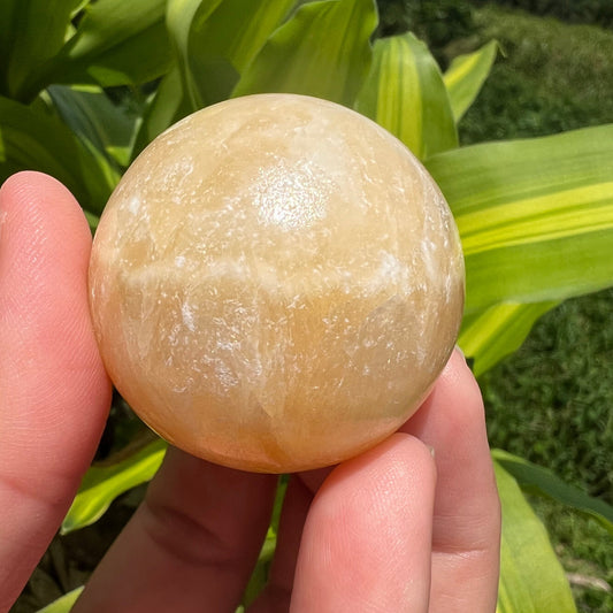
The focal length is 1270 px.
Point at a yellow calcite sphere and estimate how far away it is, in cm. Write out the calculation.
Location: (276, 284)
Edge pixels: (214, 460), (338, 108)
Span in the image = sqrt((338 - 214)^2 + (460 - 108)^2) = 373 px
True span ≈ 5.5 cm
Depth = focal length * true span / span in the image = 1270 * 5.5 / 373 = 18.7 cm
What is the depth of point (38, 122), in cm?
27.1
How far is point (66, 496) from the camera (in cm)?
20.3
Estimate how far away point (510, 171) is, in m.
0.269
